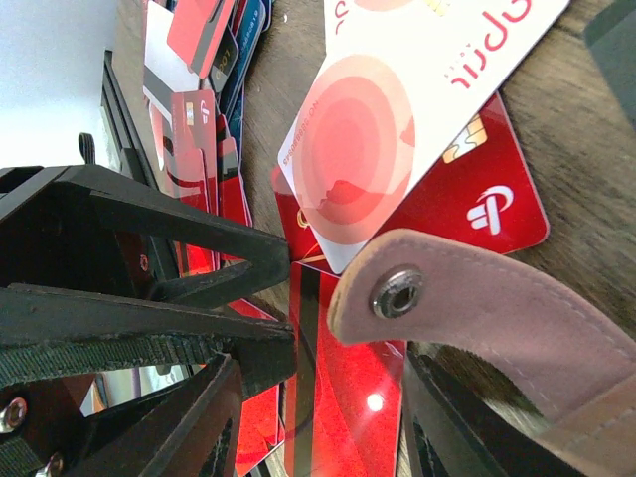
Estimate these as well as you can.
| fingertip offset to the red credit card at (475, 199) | right 3 cm, up 4 cm, forward 1 cm |
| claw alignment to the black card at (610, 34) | right 5 cm, up 8 cm |
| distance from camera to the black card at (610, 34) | 6 cm |
